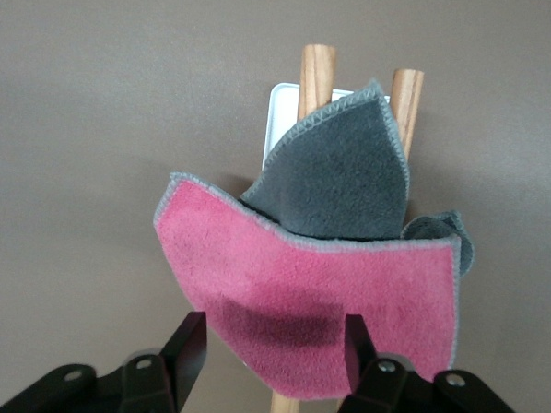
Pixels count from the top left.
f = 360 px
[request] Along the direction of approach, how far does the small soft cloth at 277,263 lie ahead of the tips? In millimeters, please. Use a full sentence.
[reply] Counting only the direction the gripper points, the small soft cloth at 277,263 is ahead of the jaw tips by 7mm.
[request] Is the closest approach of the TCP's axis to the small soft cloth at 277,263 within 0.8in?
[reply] No.
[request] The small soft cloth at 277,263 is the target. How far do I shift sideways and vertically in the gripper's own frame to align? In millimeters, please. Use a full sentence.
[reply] To line the gripper up with the small soft cloth at 277,263 in its own frame, it should move 1mm right and 36mm up.
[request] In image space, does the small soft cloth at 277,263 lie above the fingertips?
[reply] Yes.
